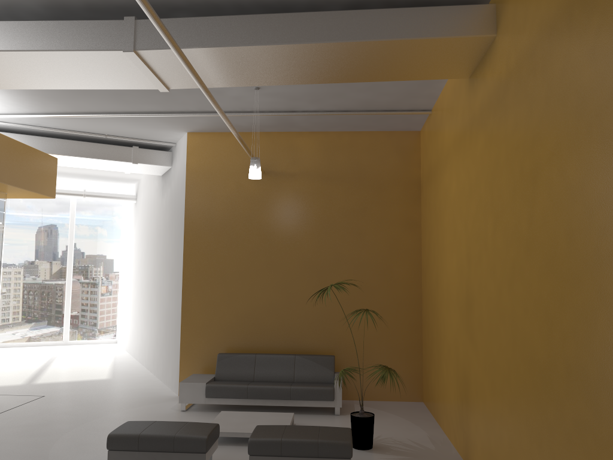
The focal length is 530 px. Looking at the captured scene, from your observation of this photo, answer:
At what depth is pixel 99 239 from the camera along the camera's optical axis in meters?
16.1

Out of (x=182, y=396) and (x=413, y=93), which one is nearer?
(x=413, y=93)

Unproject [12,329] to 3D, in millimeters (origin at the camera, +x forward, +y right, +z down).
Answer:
(14874, -8244, 2793)

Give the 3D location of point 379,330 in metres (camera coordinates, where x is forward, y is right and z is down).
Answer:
(8.76, 1.21, 1.66)

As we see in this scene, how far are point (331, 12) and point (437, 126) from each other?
124 inches

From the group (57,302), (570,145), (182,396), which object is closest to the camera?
(570,145)

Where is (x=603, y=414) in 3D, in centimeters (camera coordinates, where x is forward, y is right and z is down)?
(275, 153, 95)

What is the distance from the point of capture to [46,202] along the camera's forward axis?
15.5 metres

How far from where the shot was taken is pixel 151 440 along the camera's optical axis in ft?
17.0

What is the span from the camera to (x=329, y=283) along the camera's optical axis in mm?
8885

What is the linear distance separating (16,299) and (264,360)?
9.96m

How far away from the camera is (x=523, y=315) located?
3.94 meters

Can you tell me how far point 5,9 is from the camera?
5104mm

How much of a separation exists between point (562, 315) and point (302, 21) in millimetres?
3261

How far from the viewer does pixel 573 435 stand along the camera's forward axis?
310cm

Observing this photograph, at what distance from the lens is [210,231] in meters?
9.09

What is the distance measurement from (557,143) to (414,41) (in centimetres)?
191

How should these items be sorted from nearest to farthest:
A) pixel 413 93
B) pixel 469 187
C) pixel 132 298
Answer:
pixel 469 187
pixel 413 93
pixel 132 298

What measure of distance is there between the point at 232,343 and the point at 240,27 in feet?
18.3

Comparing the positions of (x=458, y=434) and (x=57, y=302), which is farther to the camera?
(x=57, y=302)

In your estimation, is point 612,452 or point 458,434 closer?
point 612,452

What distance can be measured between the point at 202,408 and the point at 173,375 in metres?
1.45

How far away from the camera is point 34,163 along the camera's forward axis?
842 centimetres
